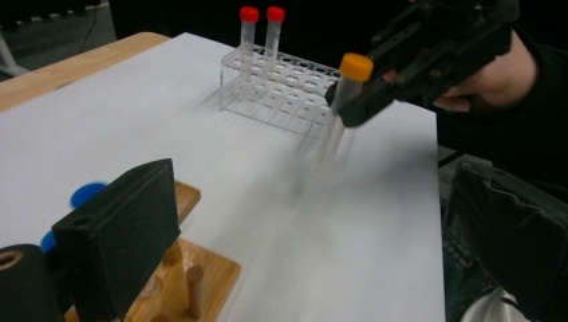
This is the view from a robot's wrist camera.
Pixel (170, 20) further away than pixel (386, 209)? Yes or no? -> yes
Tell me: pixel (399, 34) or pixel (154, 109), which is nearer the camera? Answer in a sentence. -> Pretty sure it's pixel (399, 34).
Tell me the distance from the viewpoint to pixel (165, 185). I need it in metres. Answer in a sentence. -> It's 0.080 m away.
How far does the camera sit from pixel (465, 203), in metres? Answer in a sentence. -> It's about 0.081 m away.
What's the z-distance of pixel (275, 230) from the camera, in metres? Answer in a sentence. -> I'd estimate 0.273 m.
